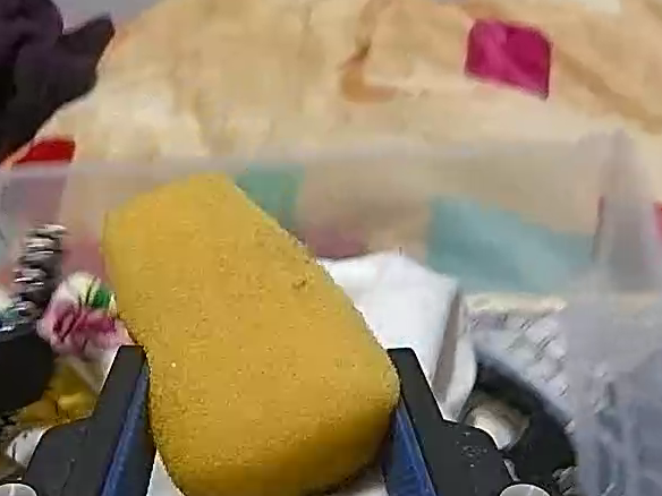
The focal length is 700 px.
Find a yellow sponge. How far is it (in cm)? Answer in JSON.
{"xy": [270, 382], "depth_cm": 10.6}
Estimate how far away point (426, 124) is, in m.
0.566
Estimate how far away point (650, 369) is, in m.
0.158
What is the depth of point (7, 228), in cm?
28.4
